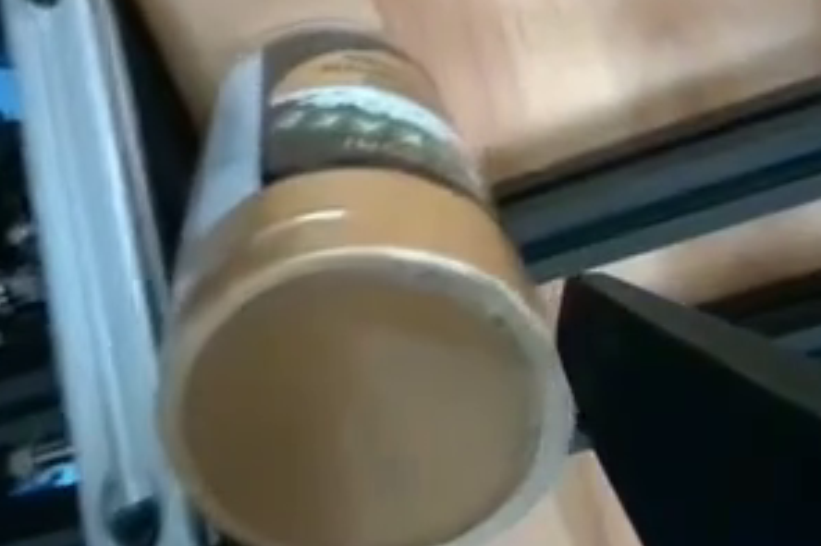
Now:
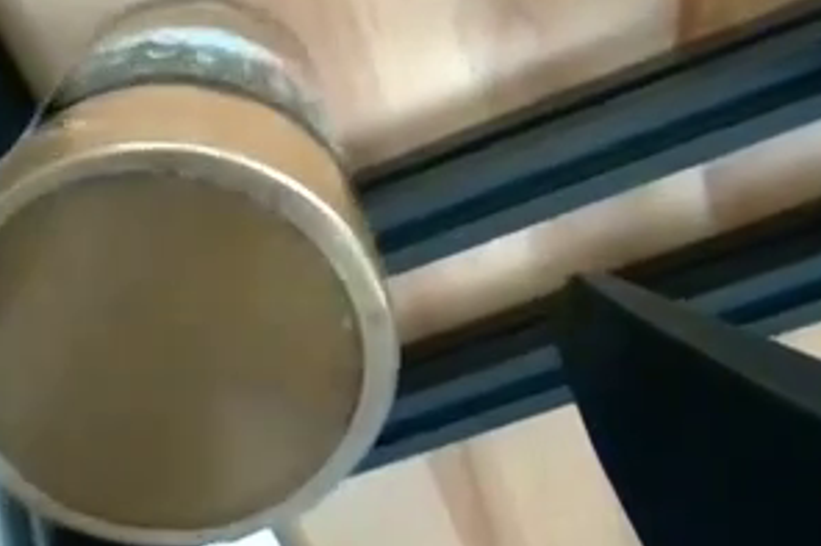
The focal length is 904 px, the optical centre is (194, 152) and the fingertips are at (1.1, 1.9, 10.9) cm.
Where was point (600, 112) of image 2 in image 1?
[747, 135]
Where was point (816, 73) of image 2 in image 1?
out of view
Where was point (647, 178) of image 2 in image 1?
[790, 203]
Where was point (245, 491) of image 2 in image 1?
[413, 530]
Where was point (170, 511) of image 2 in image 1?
[335, 541]
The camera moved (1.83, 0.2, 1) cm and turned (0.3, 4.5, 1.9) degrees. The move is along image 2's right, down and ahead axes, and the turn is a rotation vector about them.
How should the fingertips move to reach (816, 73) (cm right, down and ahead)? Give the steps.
Match in image 1: out of view, so can't triangulate
Estimated depth ≈ 19.8 cm
Right of the camera ≈ 13.8 cm
Down from the camera ≈ -1.7 cm
Offset = (right, down, depth) - fingertips = (13.8, -1.7, 19.8) - (1.1, 1.9, 10.9) = (12.7, -3.6, 8.9) cm
Would closing now pinch that exact spot? no
